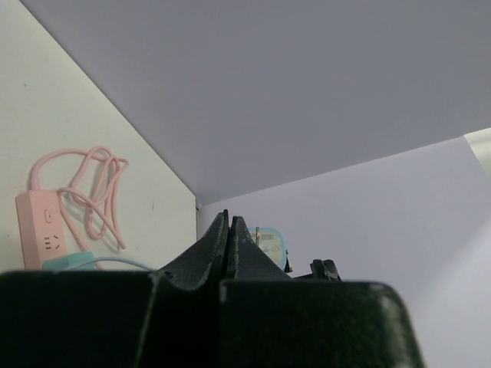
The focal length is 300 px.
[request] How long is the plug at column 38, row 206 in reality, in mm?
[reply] approx. 94 mm
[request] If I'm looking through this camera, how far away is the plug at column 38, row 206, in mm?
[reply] approx. 396 mm
